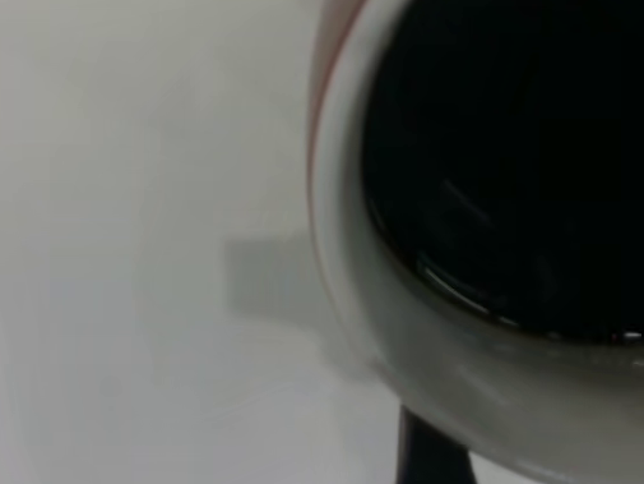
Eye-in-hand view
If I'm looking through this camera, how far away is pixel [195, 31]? Approximately 19.9 cm
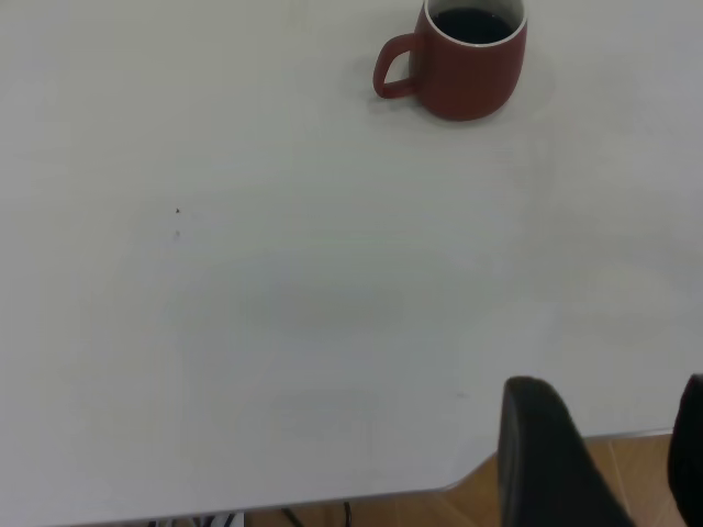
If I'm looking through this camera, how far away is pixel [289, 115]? Approximately 60.0 cm
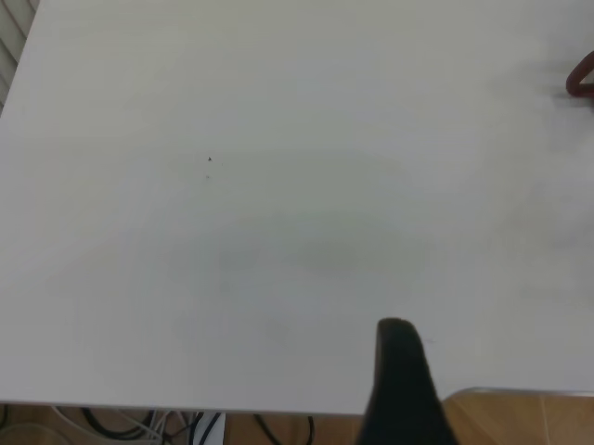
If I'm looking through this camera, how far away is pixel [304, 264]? Approximately 51.6 cm
